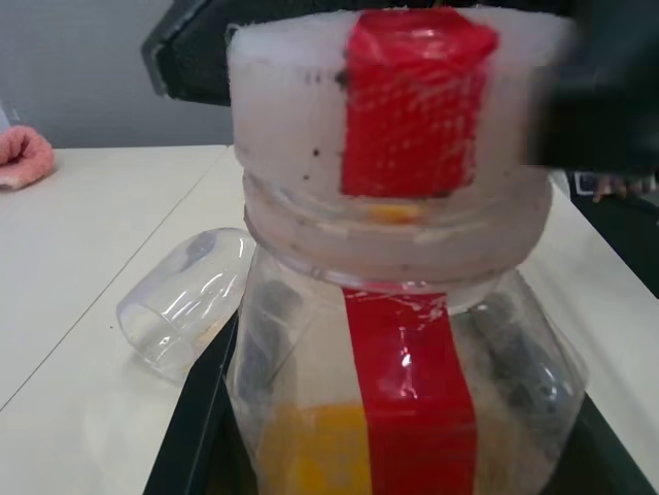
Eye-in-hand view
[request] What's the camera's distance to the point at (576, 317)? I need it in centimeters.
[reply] 26.6 centimeters
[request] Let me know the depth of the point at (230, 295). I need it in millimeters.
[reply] 246 millimeters
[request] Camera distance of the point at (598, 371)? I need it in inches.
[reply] 9.1 inches
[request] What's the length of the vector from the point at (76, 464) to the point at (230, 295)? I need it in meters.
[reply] 0.115 meters
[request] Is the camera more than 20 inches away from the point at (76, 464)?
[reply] no
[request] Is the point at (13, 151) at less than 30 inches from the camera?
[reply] yes
